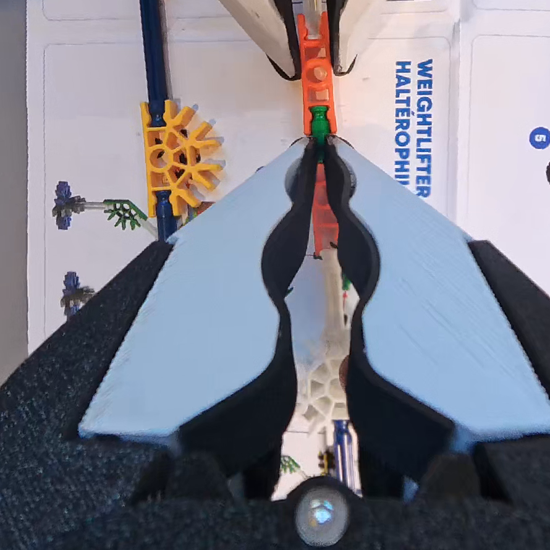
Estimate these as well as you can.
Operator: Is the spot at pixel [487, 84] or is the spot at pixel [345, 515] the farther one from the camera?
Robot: The spot at pixel [487, 84]
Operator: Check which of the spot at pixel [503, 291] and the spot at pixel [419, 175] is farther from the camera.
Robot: The spot at pixel [419, 175]
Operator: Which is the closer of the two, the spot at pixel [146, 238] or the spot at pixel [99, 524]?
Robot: The spot at pixel [99, 524]
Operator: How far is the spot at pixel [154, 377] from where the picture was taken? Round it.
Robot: 3 inches
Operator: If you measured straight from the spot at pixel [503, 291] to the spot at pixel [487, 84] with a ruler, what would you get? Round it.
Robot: 4 inches
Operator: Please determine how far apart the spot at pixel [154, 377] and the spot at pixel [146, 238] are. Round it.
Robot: 4 inches
